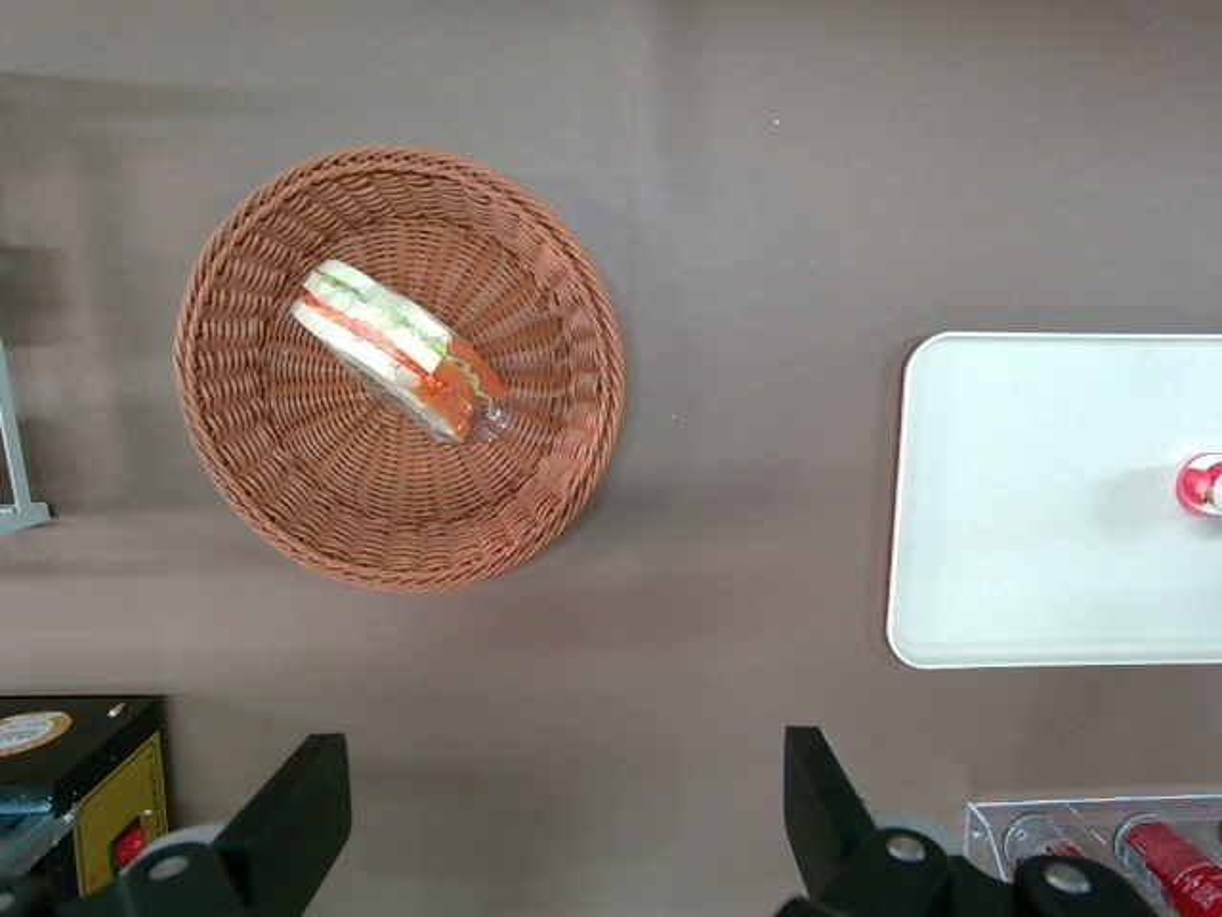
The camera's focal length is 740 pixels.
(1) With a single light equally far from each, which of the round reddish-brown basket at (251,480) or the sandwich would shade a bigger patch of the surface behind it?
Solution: the round reddish-brown basket
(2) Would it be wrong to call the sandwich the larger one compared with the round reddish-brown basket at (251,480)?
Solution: yes
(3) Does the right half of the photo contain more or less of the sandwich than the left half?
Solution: less
